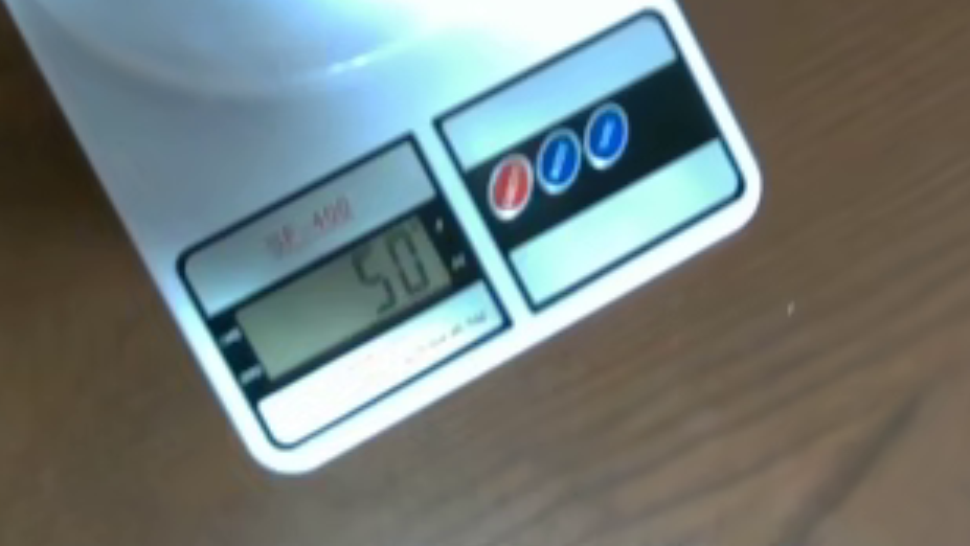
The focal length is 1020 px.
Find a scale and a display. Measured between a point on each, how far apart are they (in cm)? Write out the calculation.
Scale: pixel (387, 89), depth ≈ 25.6 cm
Display: pixel (371, 283), depth ≈ 25.5 cm
Offset in the image plane ≈ 4.9 cm
Depth offset = 25.6 − 25.5 = 0.1 cm
Distance = √(offset in the image plane² + depth offset²) = √(4.9² + 0.1²) = 4.9 cm
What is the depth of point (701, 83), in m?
0.267
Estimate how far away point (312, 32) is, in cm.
24.0
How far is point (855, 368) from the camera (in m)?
0.281
